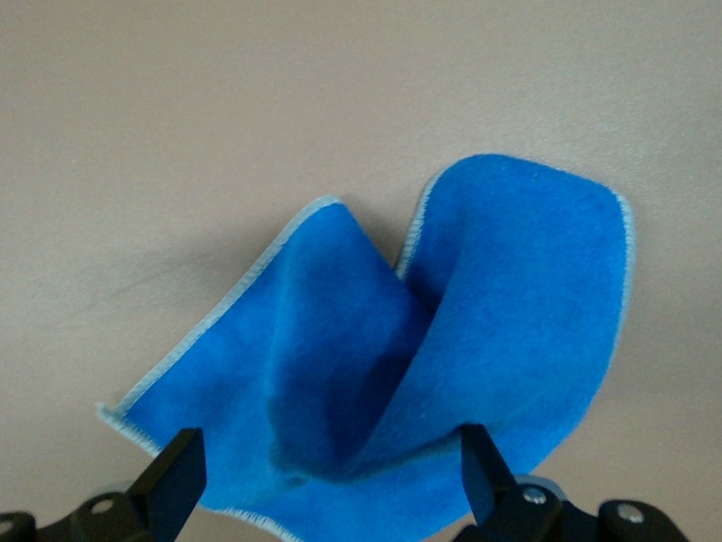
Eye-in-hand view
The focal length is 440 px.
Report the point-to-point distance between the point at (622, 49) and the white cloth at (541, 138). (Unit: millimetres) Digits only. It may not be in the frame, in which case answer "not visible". not visible
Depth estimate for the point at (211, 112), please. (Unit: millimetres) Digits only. 196
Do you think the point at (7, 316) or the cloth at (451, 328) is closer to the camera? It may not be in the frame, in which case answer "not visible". cloth at (451, 328)
